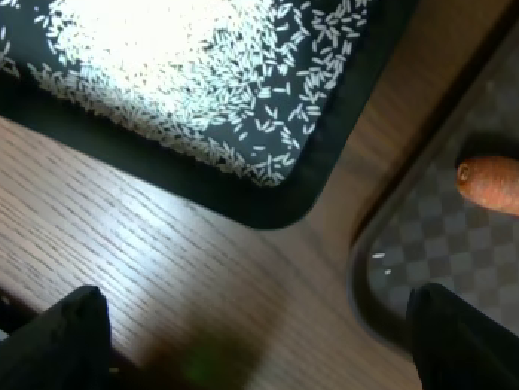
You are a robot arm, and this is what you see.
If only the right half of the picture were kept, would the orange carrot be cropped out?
no
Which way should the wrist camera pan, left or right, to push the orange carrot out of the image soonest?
left
